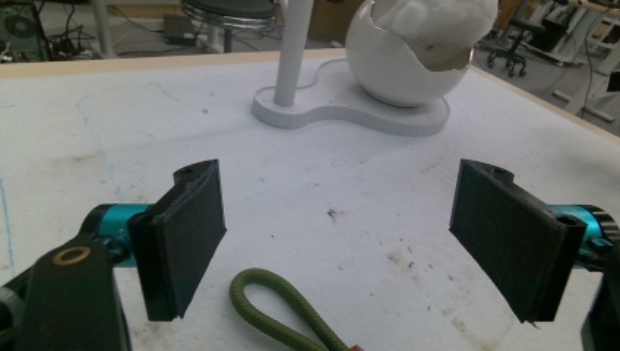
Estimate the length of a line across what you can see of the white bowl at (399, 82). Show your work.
Real span ≈ 12.5 cm
Opposite edges: (346, 36), (452, 88)
Apparent span = sqrt((452 - 346)^2 + (88 - 36)^2) = 118 px
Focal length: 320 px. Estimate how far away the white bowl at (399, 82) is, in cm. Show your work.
Distance = focal length * real span / apparent span = 320 * 12.5 / 118 = 33.9 cm
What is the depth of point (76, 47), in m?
1.582
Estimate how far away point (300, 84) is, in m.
0.356
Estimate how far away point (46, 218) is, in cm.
17.7
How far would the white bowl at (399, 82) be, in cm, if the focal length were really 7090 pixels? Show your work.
Distance = focal length * real span / apparent span = 7090 * 12.5 / 118 = 751.1 cm
